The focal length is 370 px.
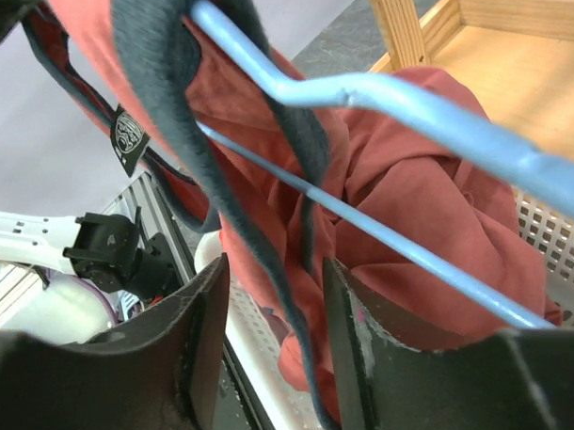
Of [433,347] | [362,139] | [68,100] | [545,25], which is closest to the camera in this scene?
[433,347]

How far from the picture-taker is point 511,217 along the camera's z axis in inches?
11.30

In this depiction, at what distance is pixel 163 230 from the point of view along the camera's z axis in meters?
0.643

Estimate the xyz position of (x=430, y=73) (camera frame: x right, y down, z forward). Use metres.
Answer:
(0.113, -0.112, 0.291)

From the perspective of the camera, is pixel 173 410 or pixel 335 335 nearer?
pixel 173 410

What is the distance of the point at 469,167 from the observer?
10.79 inches

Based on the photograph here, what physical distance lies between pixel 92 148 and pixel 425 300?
27.49 inches

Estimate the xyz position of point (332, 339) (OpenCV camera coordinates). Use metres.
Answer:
(0.015, 0.041, 0.121)

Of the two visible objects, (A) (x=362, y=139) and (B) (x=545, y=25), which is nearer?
(A) (x=362, y=139)

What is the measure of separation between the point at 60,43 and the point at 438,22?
469 mm

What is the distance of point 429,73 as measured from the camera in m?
0.291

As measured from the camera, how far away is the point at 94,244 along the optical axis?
45.0 centimetres

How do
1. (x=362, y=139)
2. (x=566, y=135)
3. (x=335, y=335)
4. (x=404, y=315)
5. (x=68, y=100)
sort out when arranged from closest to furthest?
1. (x=404, y=315)
2. (x=335, y=335)
3. (x=362, y=139)
4. (x=566, y=135)
5. (x=68, y=100)

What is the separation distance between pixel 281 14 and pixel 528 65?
0.483 m

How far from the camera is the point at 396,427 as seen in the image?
0.065 m

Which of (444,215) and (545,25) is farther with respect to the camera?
(545,25)

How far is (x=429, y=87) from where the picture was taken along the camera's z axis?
283 millimetres

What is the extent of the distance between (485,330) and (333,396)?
3.92 inches

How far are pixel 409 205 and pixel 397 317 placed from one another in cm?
18.9

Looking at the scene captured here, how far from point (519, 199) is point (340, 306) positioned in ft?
0.816

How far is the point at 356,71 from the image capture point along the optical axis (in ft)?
1.960

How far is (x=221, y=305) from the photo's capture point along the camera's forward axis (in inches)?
4.77

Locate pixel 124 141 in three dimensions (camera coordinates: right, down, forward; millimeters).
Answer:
(-91, -41, 204)
